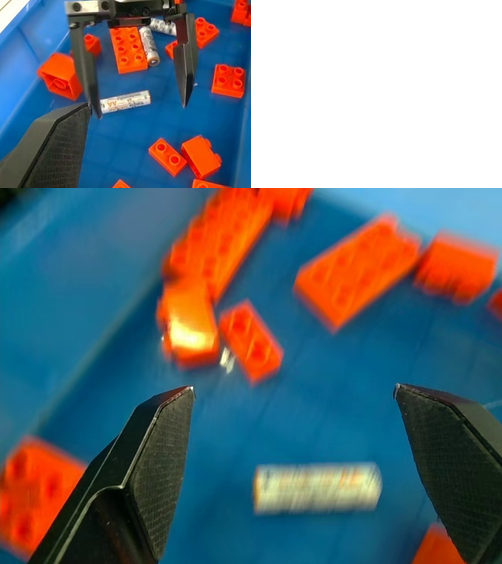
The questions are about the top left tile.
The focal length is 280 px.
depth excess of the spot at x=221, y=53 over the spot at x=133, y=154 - 2.1 in
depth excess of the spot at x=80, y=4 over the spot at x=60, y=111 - 4.1 in
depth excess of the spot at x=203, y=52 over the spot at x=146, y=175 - 2.6 in
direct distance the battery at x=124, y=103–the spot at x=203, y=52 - 4.2 in
